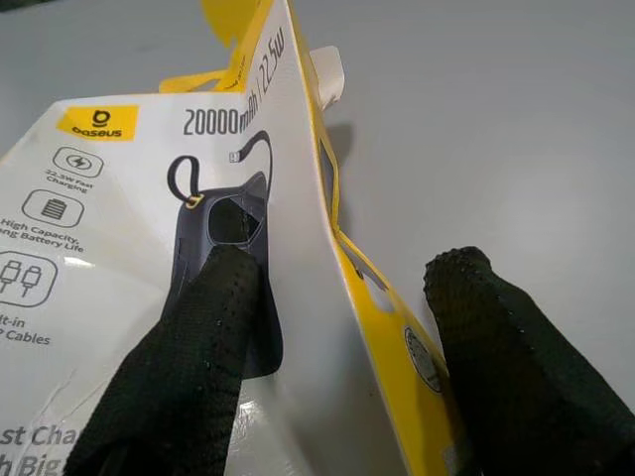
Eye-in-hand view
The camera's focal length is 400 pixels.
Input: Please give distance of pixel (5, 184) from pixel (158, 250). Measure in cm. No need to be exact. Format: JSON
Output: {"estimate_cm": 4}
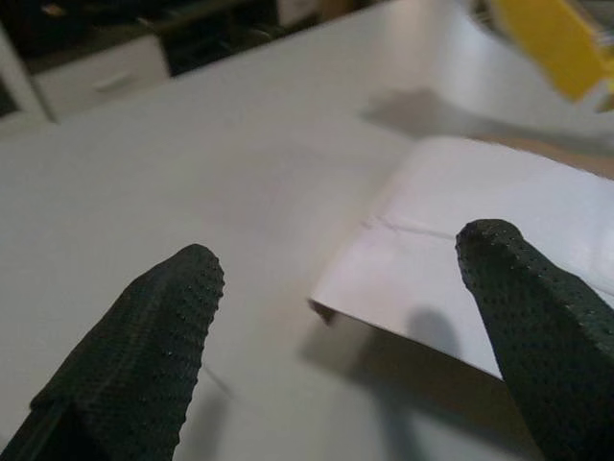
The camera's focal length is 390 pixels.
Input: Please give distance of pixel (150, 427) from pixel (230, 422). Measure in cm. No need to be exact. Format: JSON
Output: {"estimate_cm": 11}
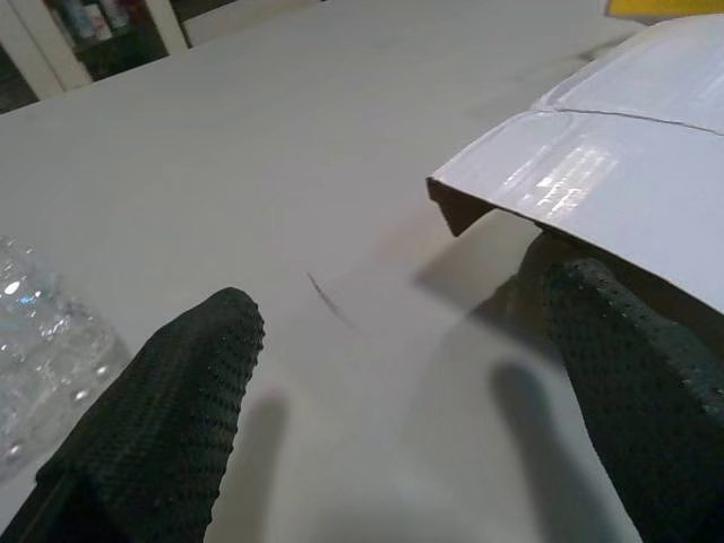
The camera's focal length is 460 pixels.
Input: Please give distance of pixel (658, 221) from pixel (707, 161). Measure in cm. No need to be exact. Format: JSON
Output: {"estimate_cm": 3}
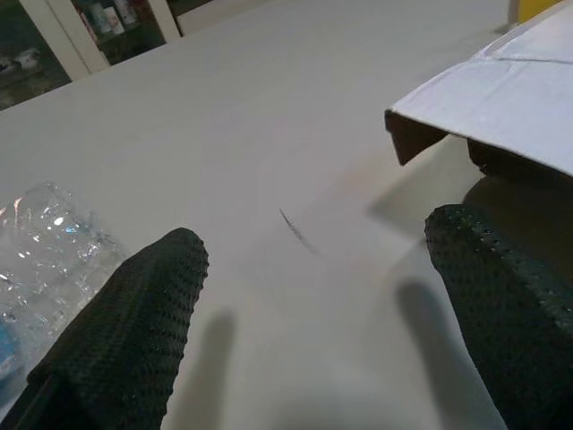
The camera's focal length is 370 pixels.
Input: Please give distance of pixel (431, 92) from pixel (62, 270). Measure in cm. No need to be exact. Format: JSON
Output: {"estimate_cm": 16}
